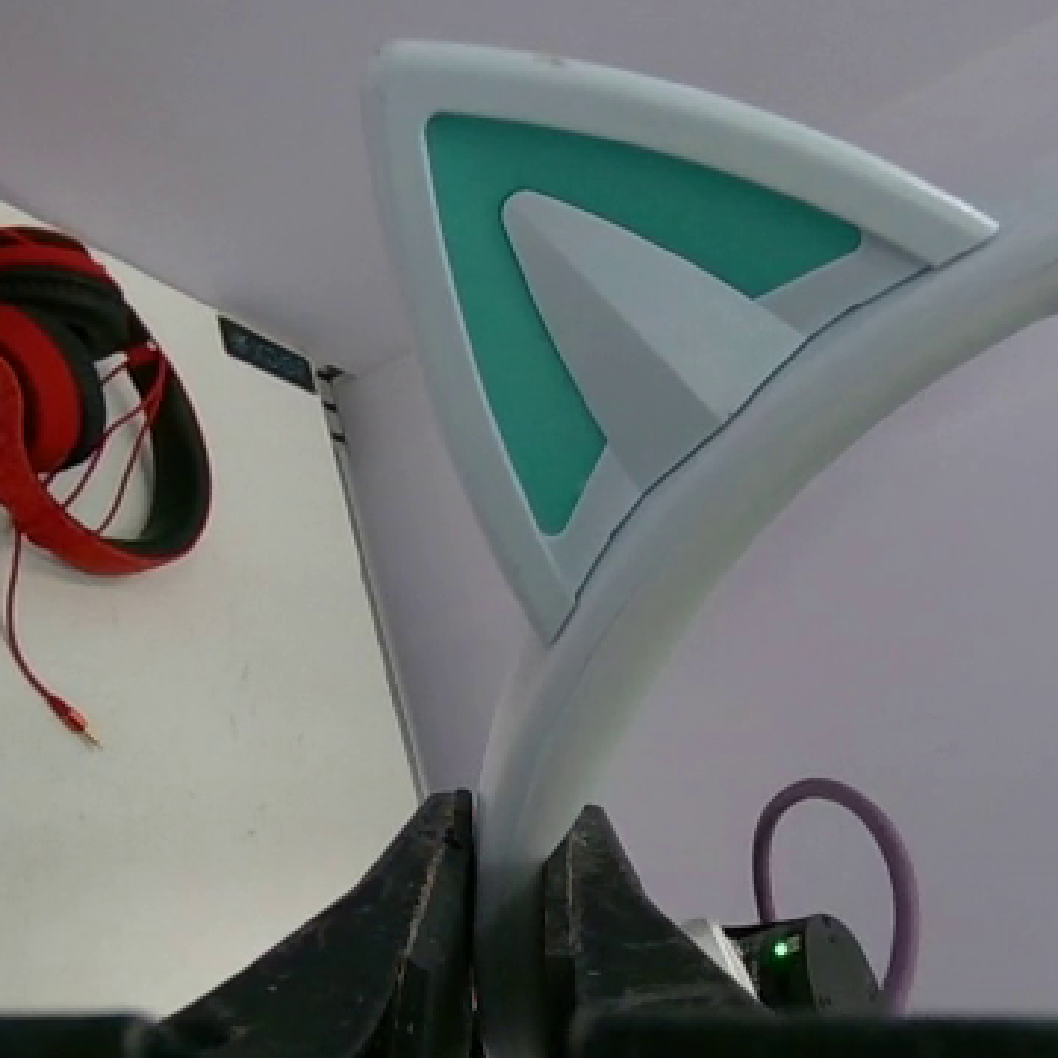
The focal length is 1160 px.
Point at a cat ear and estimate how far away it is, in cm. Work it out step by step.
Position in the image: (620, 243)
Edges: (419, 46), (745, 403)
Size in the image = sqrt((745 - 419)^2 + (403 - 46)^2) = 483 px
Actual size: about 4.1 cm
Depth = focal length * actual size / size in the image = 1160 * 4.1 / 483 = 9.8 cm
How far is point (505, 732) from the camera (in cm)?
12.3
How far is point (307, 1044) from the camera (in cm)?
7.4
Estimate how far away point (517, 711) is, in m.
0.12
